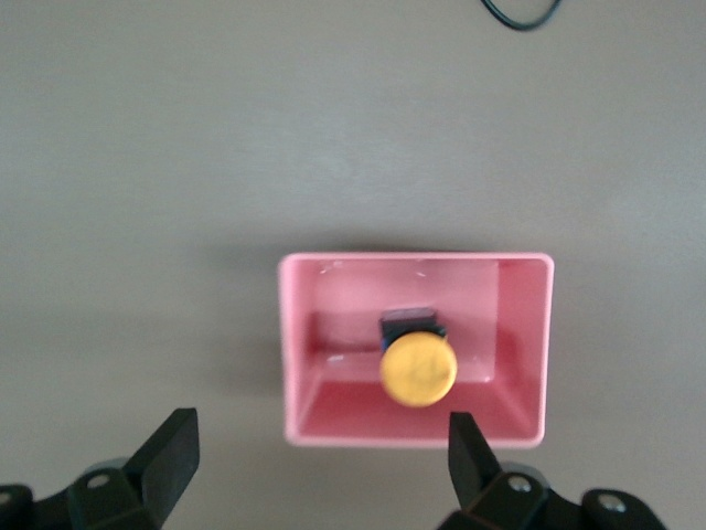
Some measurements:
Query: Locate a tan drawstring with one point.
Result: not in the image
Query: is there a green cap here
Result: no
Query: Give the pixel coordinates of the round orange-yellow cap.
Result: (418, 370)
